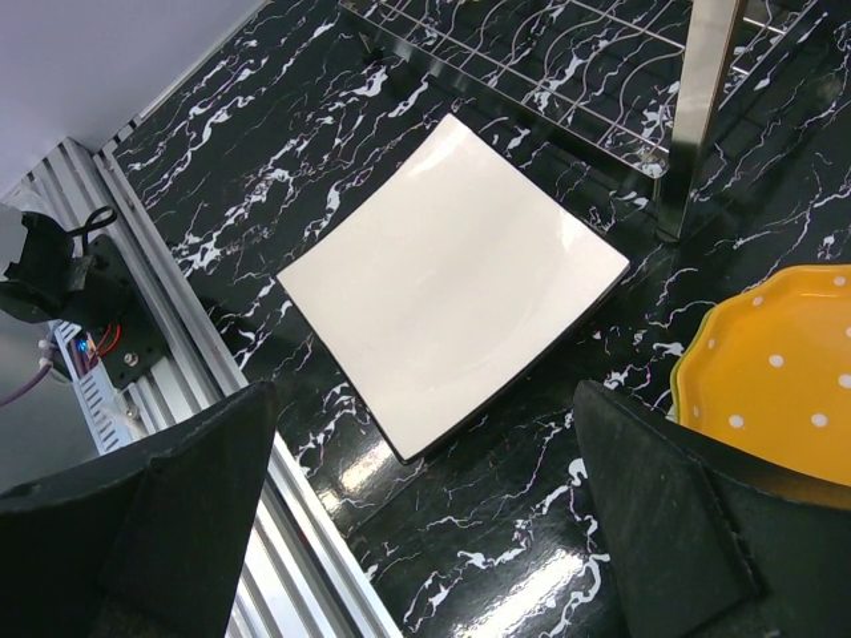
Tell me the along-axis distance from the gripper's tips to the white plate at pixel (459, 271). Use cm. 20.3 cm.
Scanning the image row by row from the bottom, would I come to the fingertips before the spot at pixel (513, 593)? No.
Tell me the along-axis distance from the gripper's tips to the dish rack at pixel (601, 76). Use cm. 39.2 cm.
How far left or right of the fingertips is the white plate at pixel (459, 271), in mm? 24 mm to the right.
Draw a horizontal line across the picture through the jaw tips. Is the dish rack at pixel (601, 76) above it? Yes.
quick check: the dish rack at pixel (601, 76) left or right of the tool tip Right.
